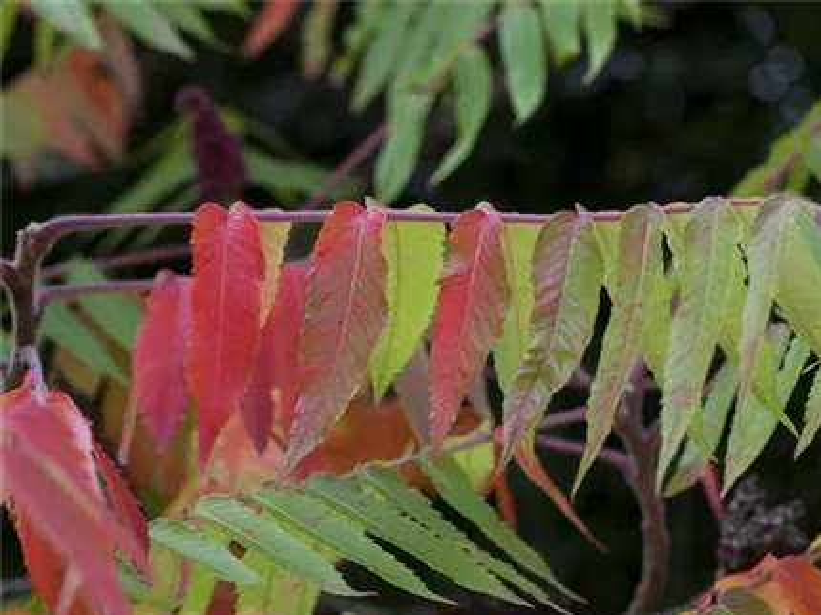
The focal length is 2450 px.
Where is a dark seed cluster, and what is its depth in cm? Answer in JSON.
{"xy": [758, 528], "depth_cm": 105.5}
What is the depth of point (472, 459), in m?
1.079
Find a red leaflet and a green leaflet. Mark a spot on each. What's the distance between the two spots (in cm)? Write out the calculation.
Red leaflet: at (338, 323), depth ≈ 84.9 cm
Green leaflet: at (695, 319), depth ≈ 81.6 cm
Offset across the image ≈ 12.1 cm
Depth offset = 84.9 − 81.6 = 3.3 cm
Total distance = √(offset across the image² + depth offset²) = √(12.1² + 3.3²) = 12.5 cm
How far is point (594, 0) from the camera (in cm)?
127.5
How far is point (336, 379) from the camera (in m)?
0.835
